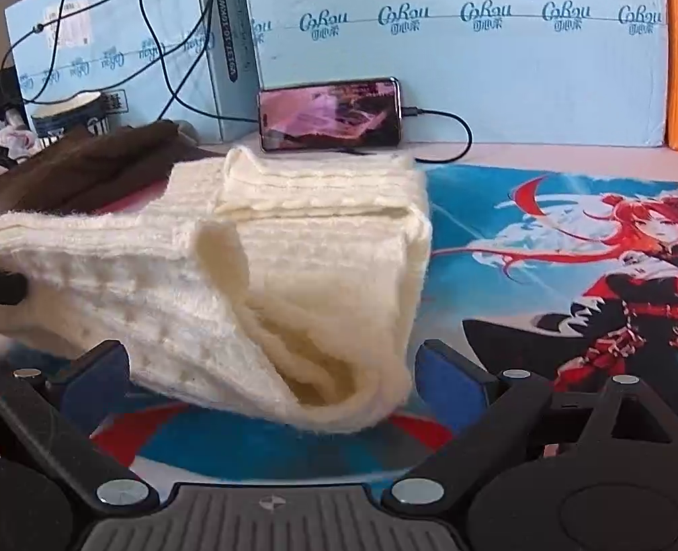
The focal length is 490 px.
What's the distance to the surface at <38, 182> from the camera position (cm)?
Approximately 39.8 cm.
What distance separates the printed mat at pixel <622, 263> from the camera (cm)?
28.3 cm or so.
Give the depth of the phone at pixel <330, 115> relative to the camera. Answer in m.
Around 0.531 m.
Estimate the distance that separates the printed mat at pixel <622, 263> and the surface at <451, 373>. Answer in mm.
Around 230 mm, point to point.
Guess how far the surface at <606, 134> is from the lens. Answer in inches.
It's roughly 19.2 in from the lens.
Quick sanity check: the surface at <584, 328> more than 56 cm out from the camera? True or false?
false
